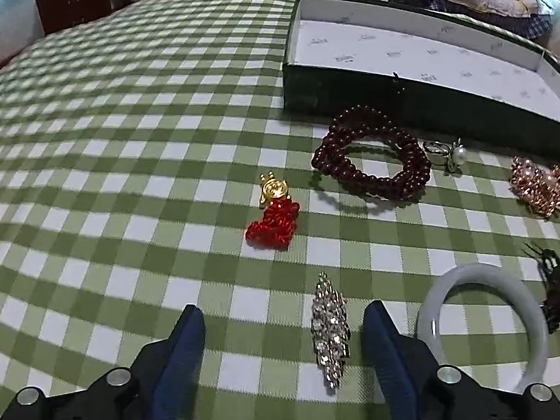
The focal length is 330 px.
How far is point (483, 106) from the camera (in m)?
0.179
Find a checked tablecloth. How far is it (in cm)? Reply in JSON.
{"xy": [63, 190], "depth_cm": 16.4}
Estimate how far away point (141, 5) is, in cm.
45.5
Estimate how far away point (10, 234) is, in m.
0.144
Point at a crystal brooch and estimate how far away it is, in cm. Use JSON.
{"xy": [330, 331], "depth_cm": 12.3}
